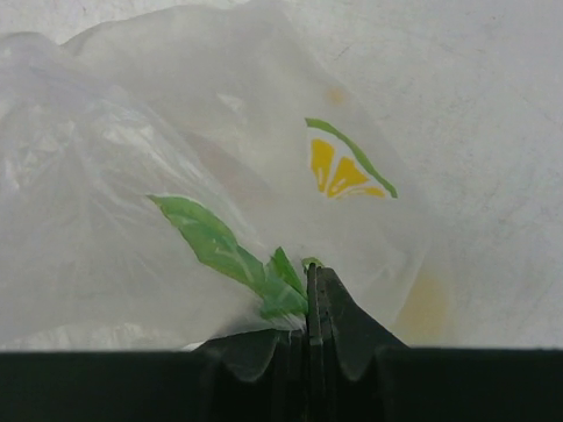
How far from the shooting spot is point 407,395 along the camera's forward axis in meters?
0.032

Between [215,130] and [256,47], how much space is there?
0.063 meters

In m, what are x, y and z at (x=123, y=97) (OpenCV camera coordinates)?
(-0.104, -0.076, 0.310)

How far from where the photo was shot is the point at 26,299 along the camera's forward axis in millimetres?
320

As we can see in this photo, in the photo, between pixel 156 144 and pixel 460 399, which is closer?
pixel 460 399

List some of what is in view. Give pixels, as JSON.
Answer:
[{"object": "film", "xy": [78, 167]}]

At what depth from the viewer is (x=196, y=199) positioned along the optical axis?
313 millimetres

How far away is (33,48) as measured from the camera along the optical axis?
11.95 inches

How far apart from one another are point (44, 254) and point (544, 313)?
0.360m

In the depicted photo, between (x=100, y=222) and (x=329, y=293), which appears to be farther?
(x=100, y=222)

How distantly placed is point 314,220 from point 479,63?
0.159 m

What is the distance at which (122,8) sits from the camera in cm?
30.3

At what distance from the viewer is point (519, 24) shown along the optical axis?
1.012 feet

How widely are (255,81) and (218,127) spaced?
0.040 m

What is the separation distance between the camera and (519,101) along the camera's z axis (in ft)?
1.029

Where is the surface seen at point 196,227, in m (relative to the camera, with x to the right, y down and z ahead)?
(-0.057, 0.011, 0.314)

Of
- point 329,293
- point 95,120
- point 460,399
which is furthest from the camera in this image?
point 95,120

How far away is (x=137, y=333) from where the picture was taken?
329 millimetres
